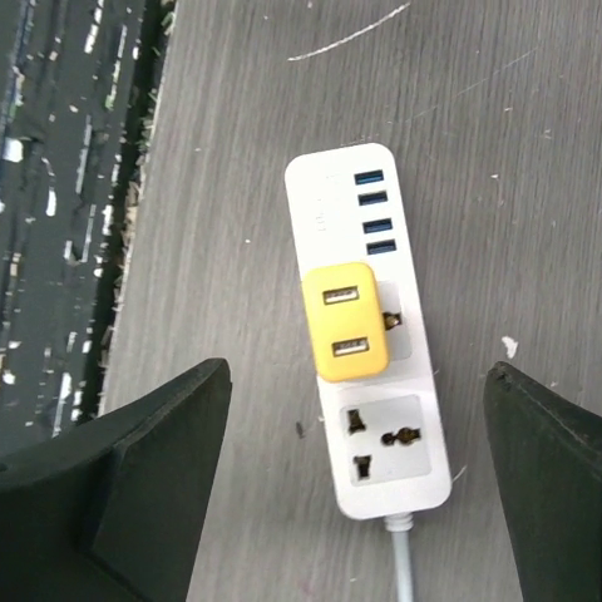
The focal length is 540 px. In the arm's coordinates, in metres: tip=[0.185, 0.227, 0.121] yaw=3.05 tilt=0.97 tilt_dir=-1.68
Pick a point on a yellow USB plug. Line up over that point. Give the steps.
Yellow USB plug: pixel (341, 306)
Where the gripper would land: (352, 370)
Offset right in the image ≈ -0.004 m
Offset up in the image ≈ 0.022 m
Image right, in the arm's axes = (cos(yaw), sin(yaw)) = (cos(3.05), sin(3.05)) = (-0.996, 0.091)
Image up, in the arm's axes = (-sin(yaw), cos(yaw)) = (-0.091, -0.996)
Move = offset right · image right + offset up · image up = -0.004 · (-0.996, 0.091) + 0.022 · (-0.091, -0.996) = (0.002, -0.022) m
New position = tip + move = (0.185, 0.227) + (0.002, -0.022) = (0.187, 0.205) m
Length of the move = √(0.002² + (-0.022)²) = 0.022 m
Already lined up (within 0.02 m)? 0.022 ≥ 0.02, so no
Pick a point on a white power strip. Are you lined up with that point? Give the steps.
White power strip: pixel (341, 182)
Where the gripper would land: (352, 370)
Offset right in the image ≈ -0.004 m
Offset up in the image ≈ 0.081 m
Image right, in the arm's axes = (cos(yaw), sin(yaw)) = (cos(3.05), sin(3.05)) = (-0.996, 0.091)
Image up, in the arm's axes = (-sin(yaw), cos(yaw)) = (-0.091, -0.996)
Move = offset right · image right + offset up · image up = -0.004 · (-0.996, 0.091) + 0.081 · (-0.091, -0.996) = (-0.003, -0.081) m
New position = tip + move = (0.185, 0.227) + (-0.003, -0.081) = (0.182, 0.146) m
Length of the move = √((-0.003)² + (-0.081)²) = 0.081 m
Lined up (within 0.02 m)? 0.081 ≥ 0.02, so no
